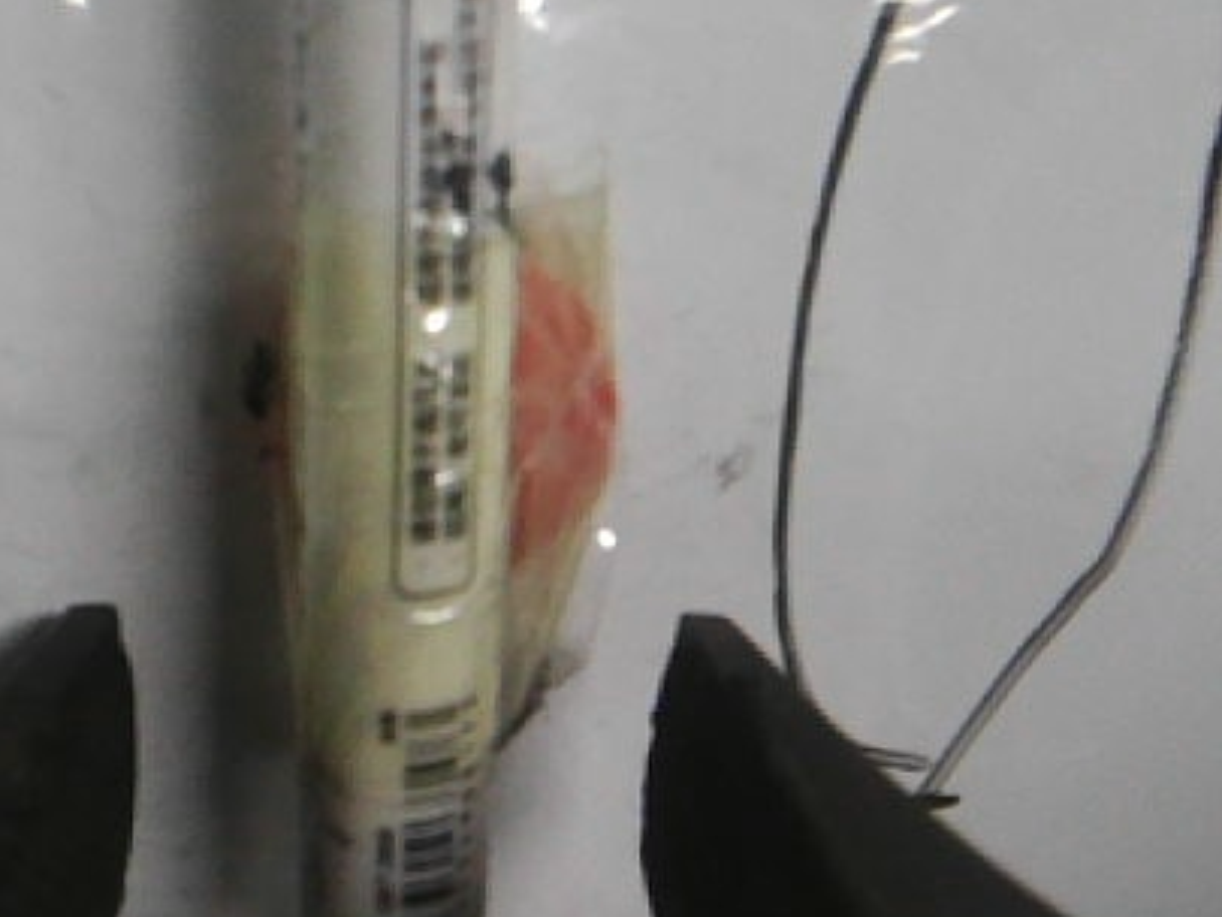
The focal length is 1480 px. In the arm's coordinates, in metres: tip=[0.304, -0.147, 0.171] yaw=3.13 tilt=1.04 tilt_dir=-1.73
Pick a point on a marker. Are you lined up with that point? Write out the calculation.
Marker: at (405, 447)
Spot straight below the gripper: (400, 715)
Offset right in the picture ≈ -0.008 m
Offset up in the picture ≈ 0.006 m
Picture right, in the arm's axes = (cos(yaw), sin(yaw)) = (cos(3.13), sin(3.13)) = (-1.000, 0.012)
Picture up, in the arm's axes = (-sin(yaw), cos(yaw)) = (-0.012, -1.000)
Move = offset right × picture right + offset up × picture up = -0.008 × (-1.000, 0.012) + 0.006 × (-0.012, -1.000) = (0.008, -0.006) m
Goal = tip + move = (0.304, -0.147) + (0.008, -0.006) = (0.312, -0.153) m
Length of the move = √(0.008² + (-0.006)²) = 0.010 m
Lined up (within 0.02 m)? 0.010 < 0.02, so yes
